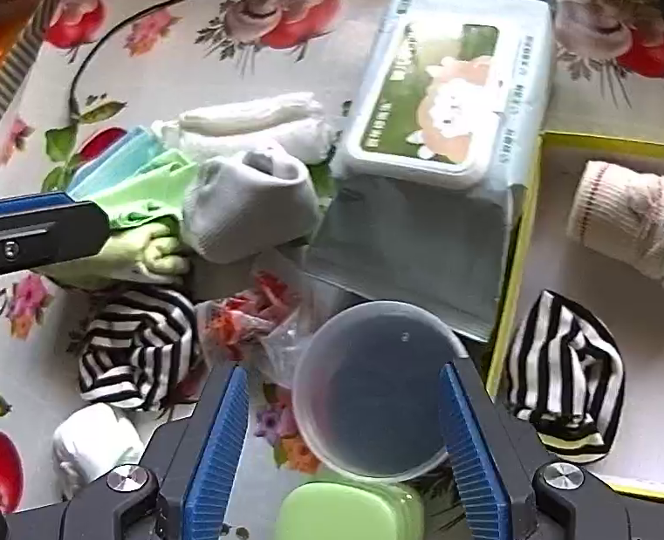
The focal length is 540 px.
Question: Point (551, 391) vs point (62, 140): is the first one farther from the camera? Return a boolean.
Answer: False

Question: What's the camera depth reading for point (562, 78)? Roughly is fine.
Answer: 28 cm.

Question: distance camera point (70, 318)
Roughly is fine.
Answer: Close to 35 cm.

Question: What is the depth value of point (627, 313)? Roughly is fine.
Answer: The camera is 23 cm from point (627, 313).

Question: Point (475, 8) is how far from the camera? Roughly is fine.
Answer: Point (475, 8) sits about 24 cm away.

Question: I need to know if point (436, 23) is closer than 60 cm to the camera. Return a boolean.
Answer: True

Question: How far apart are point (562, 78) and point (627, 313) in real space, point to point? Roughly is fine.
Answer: Best guess: 14 cm.

